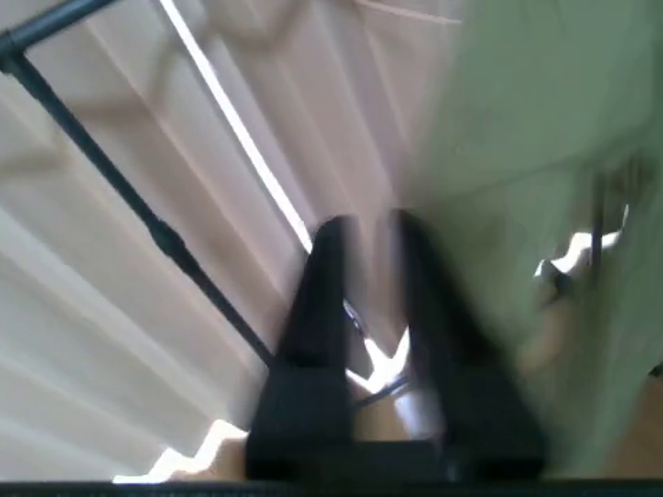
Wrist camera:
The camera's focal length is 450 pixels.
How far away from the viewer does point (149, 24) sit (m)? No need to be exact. 0.60
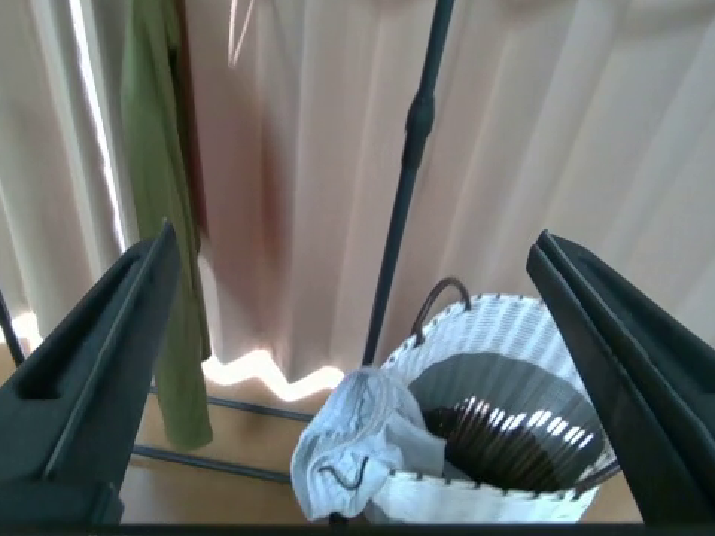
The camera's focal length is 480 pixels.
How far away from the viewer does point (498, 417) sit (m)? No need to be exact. 1.02
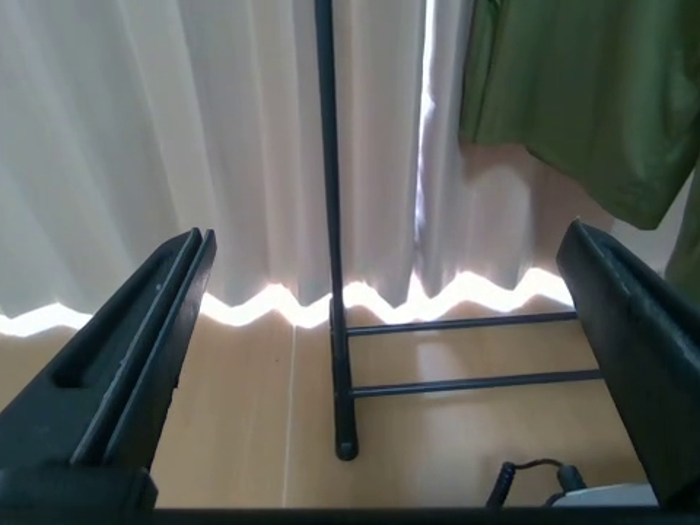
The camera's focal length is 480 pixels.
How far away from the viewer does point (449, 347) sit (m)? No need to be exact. 1.01
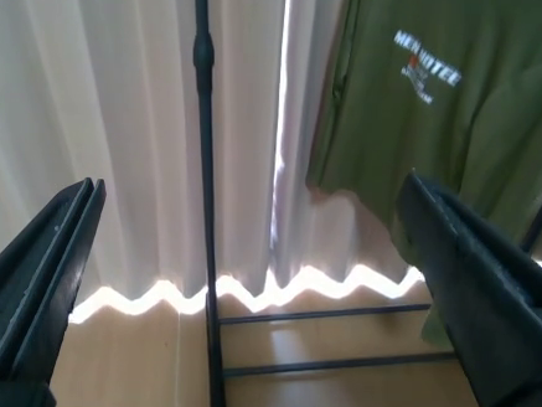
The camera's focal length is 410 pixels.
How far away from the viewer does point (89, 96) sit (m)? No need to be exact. 0.80
